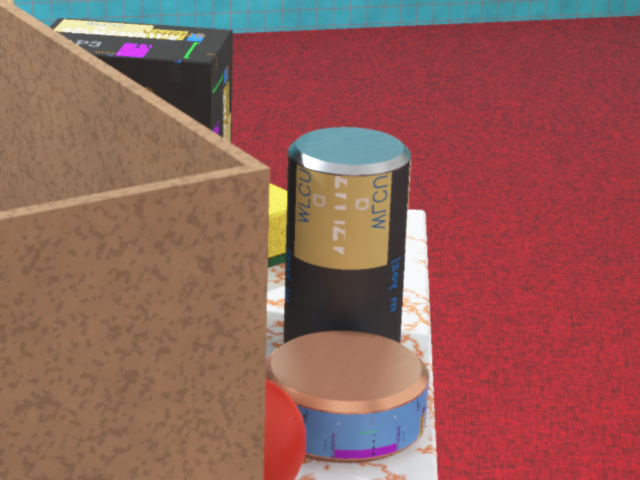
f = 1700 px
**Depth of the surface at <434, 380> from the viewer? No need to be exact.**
230 centimetres.

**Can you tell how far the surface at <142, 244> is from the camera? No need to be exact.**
59 centimetres.

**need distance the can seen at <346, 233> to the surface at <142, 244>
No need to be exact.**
32 centimetres.

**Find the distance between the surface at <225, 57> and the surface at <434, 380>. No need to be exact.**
142 centimetres.

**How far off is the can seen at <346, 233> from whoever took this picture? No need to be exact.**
89 centimetres.

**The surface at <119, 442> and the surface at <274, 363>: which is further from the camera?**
The surface at <274, 363>.

